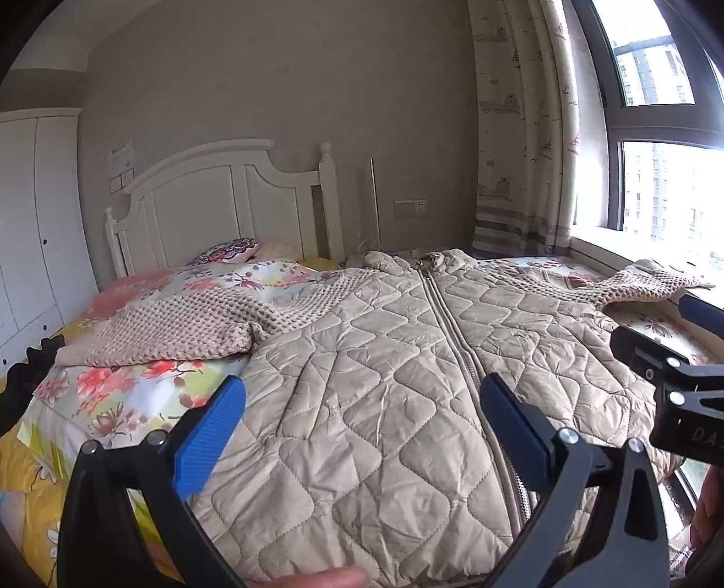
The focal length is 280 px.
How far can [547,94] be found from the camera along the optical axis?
542 millimetres

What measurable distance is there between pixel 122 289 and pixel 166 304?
1265mm

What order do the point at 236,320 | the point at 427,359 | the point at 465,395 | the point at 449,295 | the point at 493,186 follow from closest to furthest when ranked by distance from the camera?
1. the point at 465,395
2. the point at 427,359
3. the point at 236,320
4. the point at 449,295
5. the point at 493,186

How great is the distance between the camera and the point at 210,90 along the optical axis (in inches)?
42.41

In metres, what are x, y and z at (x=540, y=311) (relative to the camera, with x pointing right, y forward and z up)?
(0.282, 0.383, -0.027)

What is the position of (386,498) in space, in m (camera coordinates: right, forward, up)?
(0.017, 0.161, -0.144)

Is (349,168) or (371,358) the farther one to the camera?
(349,168)

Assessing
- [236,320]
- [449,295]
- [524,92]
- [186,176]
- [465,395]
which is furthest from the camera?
[186,176]

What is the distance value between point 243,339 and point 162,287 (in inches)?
16.69

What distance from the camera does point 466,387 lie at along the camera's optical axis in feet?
0.860

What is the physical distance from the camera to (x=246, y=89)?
1.098m

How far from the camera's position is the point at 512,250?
100.9 centimetres

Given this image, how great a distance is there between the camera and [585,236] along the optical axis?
703 millimetres

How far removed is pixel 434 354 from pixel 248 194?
4.257ft

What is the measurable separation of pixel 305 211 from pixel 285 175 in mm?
208

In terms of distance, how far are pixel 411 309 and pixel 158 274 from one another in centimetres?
152.6

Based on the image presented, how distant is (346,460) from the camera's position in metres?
0.195

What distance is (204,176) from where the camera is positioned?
48.56 inches

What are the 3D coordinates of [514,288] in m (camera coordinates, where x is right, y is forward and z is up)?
(0.284, 0.473, 0.012)

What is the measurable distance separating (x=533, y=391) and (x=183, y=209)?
1.670 m

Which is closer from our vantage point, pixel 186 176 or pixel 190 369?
pixel 190 369

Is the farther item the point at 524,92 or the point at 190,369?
the point at 524,92

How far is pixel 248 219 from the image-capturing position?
1336mm
